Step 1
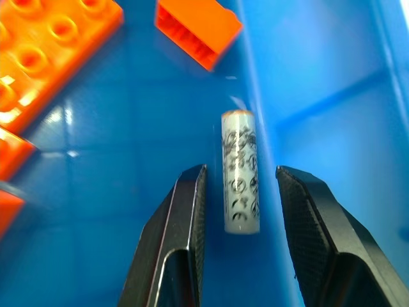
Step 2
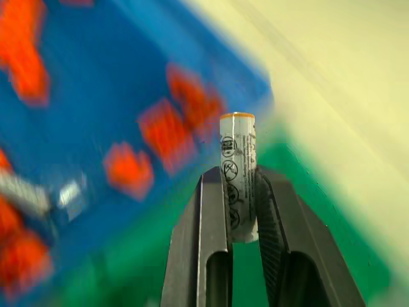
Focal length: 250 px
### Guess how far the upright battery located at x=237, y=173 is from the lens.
3.7 inches

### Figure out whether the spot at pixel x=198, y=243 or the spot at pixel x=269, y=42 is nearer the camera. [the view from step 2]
The spot at pixel x=198, y=243

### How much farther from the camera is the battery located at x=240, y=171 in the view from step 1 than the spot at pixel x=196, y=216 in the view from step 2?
1.1 inches

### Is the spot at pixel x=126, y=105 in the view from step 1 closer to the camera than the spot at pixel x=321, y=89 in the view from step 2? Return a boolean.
True

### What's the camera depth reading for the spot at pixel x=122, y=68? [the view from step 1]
4.1 inches

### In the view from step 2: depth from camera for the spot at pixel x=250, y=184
3.7 inches

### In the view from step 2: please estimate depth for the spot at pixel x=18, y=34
8.6 inches

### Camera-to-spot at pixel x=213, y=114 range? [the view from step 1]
4.2 inches

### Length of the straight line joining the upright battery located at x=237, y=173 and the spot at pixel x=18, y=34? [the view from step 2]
9.5 inches

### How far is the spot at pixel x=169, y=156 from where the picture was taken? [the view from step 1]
4.0 inches

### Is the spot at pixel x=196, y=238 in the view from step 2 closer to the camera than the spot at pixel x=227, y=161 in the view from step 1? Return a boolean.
True

